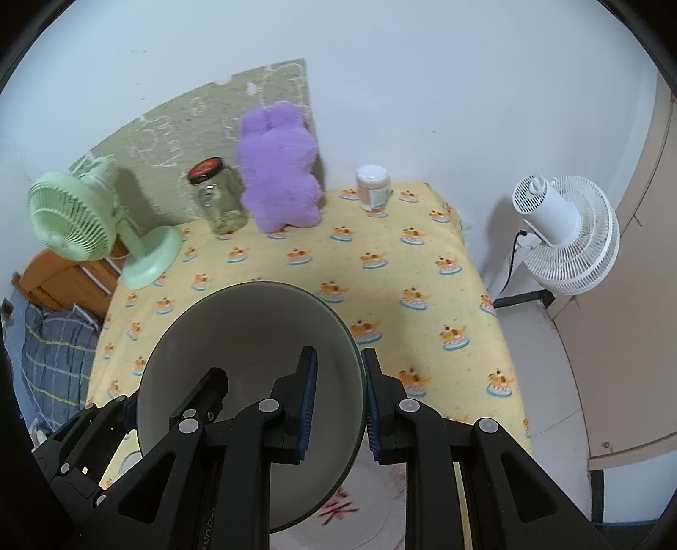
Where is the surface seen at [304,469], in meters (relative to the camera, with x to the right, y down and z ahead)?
(-0.015, 0.086, 0.103)

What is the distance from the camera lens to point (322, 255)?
41.4 cm

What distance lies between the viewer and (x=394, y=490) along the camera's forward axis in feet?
0.659

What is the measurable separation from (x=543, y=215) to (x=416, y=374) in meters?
0.395

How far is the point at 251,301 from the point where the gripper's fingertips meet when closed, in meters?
0.059

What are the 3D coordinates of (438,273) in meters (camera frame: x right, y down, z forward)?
(0.154, -0.024, 0.371)

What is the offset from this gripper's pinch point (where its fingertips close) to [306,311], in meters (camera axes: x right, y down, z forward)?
(-0.016, -0.026, 0.000)

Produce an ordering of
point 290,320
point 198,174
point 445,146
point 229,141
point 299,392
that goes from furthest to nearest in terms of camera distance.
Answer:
point 445,146 > point 229,141 > point 198,174 > point 290,320 > point 299,392

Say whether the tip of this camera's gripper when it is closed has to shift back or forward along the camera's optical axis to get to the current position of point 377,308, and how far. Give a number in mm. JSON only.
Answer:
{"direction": "forward", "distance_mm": 221}

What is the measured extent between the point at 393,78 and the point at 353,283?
36.7 cm

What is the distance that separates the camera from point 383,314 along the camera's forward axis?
34.4 centimetres

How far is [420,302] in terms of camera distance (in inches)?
13.69

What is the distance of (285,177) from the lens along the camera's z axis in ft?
1.252

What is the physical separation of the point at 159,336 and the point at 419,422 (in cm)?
43.8

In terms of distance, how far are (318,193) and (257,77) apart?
0.242 m

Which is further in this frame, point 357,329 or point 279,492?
point 357,329

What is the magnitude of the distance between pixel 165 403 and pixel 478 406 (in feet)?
1.022

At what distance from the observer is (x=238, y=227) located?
0.480 m

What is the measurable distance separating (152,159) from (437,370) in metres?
0.636

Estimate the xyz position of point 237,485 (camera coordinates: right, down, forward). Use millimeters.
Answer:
(-24, 47, 47)

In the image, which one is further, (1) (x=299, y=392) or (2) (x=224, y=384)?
(2) (x=224, y=384)

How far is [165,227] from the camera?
1.644 ft

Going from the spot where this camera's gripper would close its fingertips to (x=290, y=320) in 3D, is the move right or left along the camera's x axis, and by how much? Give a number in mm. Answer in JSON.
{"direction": "left", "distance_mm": 26}

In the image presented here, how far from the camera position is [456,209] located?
590 millimetres

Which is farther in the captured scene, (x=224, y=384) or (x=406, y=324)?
(x=406, y=324)

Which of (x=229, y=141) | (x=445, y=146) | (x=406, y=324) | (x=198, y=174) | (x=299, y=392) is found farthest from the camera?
(x=445, y=146)

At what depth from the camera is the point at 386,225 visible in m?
0.437
